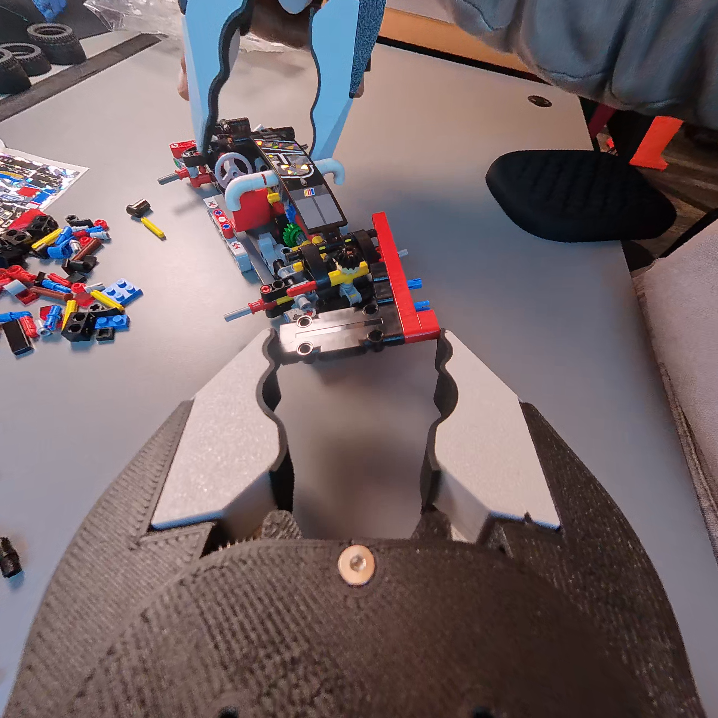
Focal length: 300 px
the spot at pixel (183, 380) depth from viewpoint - 6.8 inches.
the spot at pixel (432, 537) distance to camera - 2.3 inches.
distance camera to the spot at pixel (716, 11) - 7.9 inches.
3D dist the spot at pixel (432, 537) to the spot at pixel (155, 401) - 6.5 inches.
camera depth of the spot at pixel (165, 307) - 7.7 inches.
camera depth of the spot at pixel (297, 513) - 5.8 inches.
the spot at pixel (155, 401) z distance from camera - 6.5 inches.
